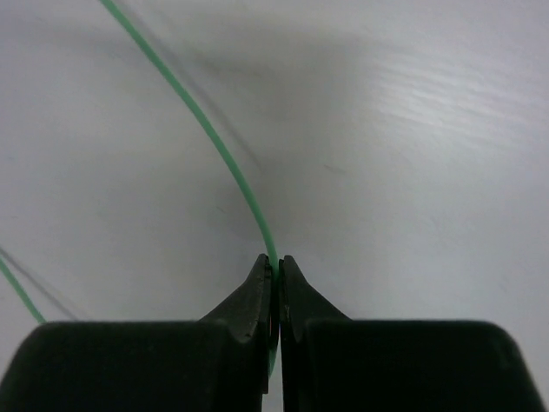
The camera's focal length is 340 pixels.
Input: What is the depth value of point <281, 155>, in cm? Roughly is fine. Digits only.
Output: 16
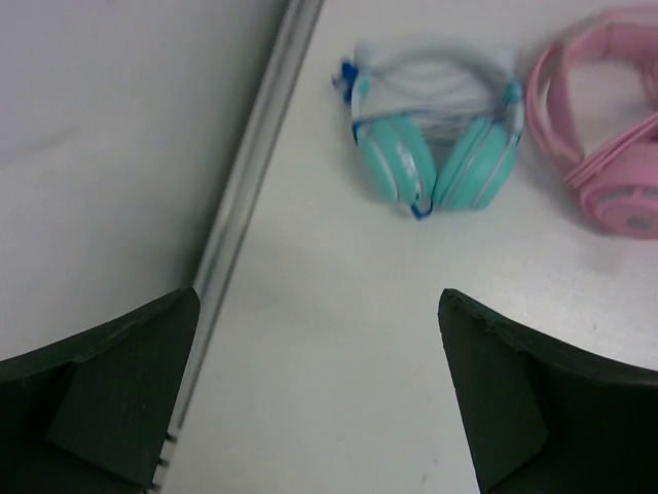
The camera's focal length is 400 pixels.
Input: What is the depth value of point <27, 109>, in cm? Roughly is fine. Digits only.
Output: 28
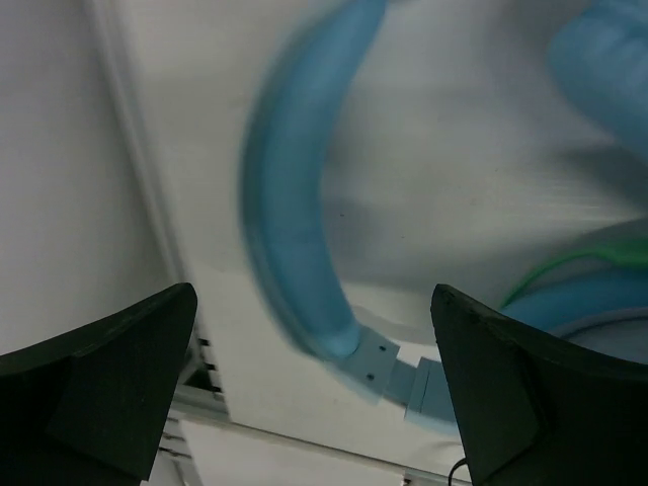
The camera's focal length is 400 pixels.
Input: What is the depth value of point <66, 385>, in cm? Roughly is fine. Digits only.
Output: 8
